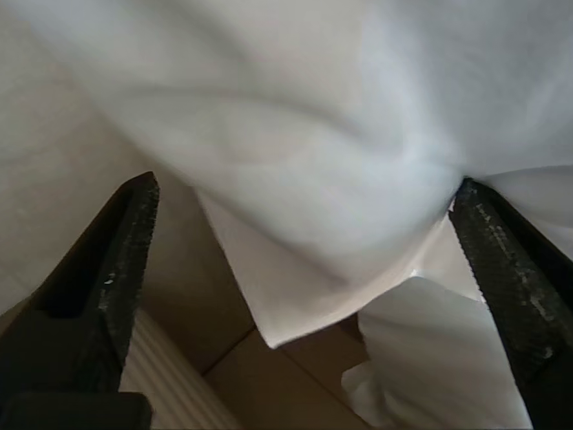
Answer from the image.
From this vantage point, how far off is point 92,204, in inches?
20.5 in.
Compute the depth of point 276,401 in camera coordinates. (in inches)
27.9 in.
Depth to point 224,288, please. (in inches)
28.6 in.
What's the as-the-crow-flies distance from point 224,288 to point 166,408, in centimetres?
36.1 cm.
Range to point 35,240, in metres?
0.491 m.
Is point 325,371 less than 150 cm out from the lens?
Yes.
